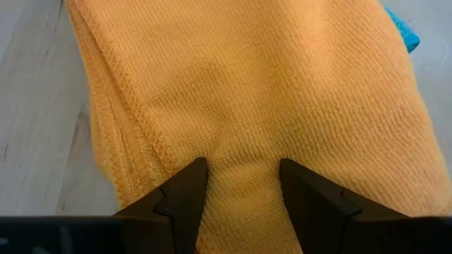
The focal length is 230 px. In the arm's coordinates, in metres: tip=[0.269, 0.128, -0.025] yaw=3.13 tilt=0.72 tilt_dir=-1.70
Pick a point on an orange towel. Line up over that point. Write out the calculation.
Orange towel: pixel (243, 173)
Spot straight below the gripper: (247, 167)
Offset right in the picture ~ -0.004 m
Offset up in the picture ~ -0.004 m
Picture right, in the arm's axes = (cos(yaw), sin(yaw)) = (cos(3.13), sin(3.13)) = (-1.000, 0.012)
Picture up, in the arm's axes = (-sin(yaw), cos(yaw)) = (-0.012, -1.000)
Move = offset right * picture right + offset up * picture up = -0.004 * (-1.000, 0.012) + (-0.004) * (-0.012, -1.000) = (0.004, 0.004) m
New position = tip + move = (0.269, 0.128) + (0.004, 0.004) = (0.273, 0.132) m
Length of the move = sqrt(0.004**2 + 0.004**2) = 0.006 m
Lined up already (within 0.02 m)? 0.006 < 0.02, so yes
